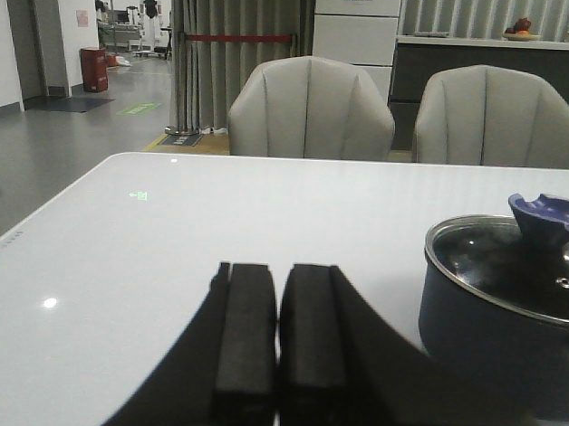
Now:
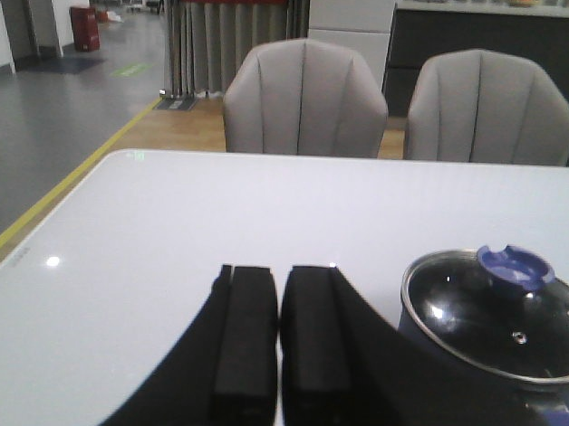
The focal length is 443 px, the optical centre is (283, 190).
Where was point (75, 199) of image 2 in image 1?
[74, 192]
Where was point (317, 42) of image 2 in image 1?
[323, 59]
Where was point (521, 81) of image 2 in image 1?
[528, 93]
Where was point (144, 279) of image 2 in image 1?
[142, 259]
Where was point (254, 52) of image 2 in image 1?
[260, 68]
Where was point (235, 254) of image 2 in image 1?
[240, 239]
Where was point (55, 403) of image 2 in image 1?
[37, 373]
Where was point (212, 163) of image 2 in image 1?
[216, 163]
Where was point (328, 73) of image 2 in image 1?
[333, 89]
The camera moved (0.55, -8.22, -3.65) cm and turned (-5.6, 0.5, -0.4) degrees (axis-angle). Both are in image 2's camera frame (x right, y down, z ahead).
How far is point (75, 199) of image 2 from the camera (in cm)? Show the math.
Same point in image 1: (74, 192)
Lens distortion: small
With the camera's turn undone = (74, 192) rotated by (5.6, -0.5, 0.4) degrees = (68, 147)
Disparity in y = 147 - 199 = -52 px
Pixels from centre = 147 - 190 = -43 px
Depth = (focal length * move down - pixels from centre * move ahead) / disparity = (443 * (-8.22) - (-43) * (-3.65)) / (-52) = (-3641.46 - 156.95) / (-52) = -3798.41 / (-52) = 73.0 cm
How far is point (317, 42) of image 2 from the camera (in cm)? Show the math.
Same point in image 1: (323, 59)
Lens distortion: small
With the camera's turn undone = (323, 59) rotated by (5.6, -0.5, 0.4) degrees = (322, 11)
Disparity in y = 11 - 42 = -31 px
Pixels from centre = 11 - 190 = -179 px
Depth = (focal length * move down - pixels from centre * move ahead) / disparity = (443 * (-8.22) - (-179) * (-3.65)) / (-31) = (-3641.46 - 653.35) / (-31) = -4294.81 / (-31) = 138.5 cm
